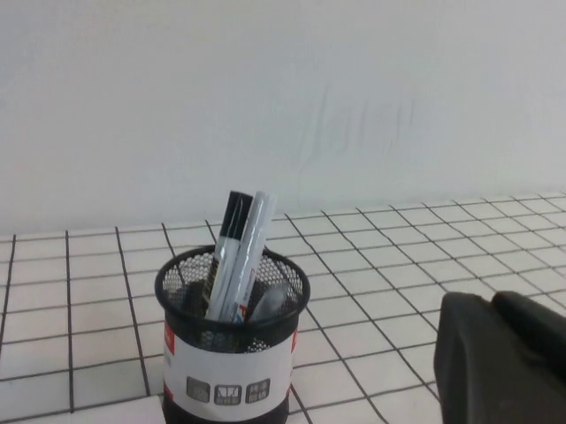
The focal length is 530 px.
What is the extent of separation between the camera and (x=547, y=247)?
2.024 ft

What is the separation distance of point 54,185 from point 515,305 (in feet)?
1.70

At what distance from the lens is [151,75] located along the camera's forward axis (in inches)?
20.76

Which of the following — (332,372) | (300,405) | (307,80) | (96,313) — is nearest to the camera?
(300,405)

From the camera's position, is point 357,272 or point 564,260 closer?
point 357,272

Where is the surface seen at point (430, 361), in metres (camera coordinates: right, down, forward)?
(0.119, 0.111, 0.418)

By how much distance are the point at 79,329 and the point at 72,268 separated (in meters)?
0.10

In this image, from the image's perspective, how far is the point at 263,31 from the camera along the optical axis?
1.781ft

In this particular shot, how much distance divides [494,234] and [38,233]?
0.51 metres

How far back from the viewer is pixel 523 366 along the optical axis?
0.08 meters

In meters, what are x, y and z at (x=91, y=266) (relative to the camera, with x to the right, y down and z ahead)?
(-0.176, 0.045, 0.510)

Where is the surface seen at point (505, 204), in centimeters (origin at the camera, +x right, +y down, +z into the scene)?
(30.3, -2.0, 71.9)

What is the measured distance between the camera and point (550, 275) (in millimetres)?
560

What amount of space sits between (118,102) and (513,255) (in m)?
0.45

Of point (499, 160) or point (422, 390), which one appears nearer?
point (422, 390)

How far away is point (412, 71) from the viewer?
619 millimetres

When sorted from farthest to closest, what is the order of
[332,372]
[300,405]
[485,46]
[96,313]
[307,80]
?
[485,46]
[307,80]
[96,313]
[332,372]
[300,405]

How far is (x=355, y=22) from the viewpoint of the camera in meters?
0.57

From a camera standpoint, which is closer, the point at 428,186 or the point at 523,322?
the point at 523,322

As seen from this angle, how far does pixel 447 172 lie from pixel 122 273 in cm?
43.2

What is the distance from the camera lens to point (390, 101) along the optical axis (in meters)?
0.63

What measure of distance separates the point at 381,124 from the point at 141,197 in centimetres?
29.0

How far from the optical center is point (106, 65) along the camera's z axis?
510 millimetres
